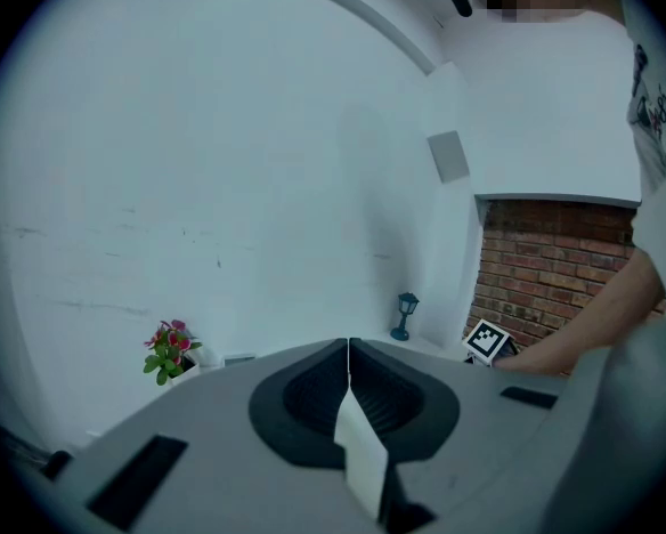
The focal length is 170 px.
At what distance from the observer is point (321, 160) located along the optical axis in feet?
1.343

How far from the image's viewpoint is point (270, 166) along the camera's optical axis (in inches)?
13.89

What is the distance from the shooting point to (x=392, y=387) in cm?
6.8

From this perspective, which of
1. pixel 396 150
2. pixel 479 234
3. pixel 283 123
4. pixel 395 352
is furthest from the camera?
pixel 479 234

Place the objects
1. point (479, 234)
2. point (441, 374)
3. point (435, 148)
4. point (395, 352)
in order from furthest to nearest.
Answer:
1. point (479, 234)
2. point (435, 148)
3. point (395, 352)
4. point (441, 374)

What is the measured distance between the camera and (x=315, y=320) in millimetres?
489

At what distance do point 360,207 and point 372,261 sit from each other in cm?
18.4

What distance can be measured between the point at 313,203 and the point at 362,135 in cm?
29.1

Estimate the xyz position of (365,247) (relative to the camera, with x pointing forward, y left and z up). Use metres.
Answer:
(0.536, -0.104, 0.064)

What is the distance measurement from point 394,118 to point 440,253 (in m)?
0.633

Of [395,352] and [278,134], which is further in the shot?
[278,134]

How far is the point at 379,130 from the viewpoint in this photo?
0.479 metres

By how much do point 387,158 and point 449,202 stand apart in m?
0.418

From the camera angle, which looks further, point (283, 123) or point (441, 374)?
point (283, 123)

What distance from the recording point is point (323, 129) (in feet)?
1.280

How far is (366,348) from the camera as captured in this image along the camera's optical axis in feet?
0.308

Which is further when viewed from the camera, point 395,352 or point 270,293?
point 270,293

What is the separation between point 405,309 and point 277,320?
1.479 feet

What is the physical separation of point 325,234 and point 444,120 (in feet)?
2.487

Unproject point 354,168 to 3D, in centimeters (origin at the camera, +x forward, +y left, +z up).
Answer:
(46.3, -6.1, 29.5)

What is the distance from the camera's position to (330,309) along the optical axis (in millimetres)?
510

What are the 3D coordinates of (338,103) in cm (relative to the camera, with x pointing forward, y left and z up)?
(38.8, -0.8, 48.8)

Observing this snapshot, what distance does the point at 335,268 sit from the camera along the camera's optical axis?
49.5 cm
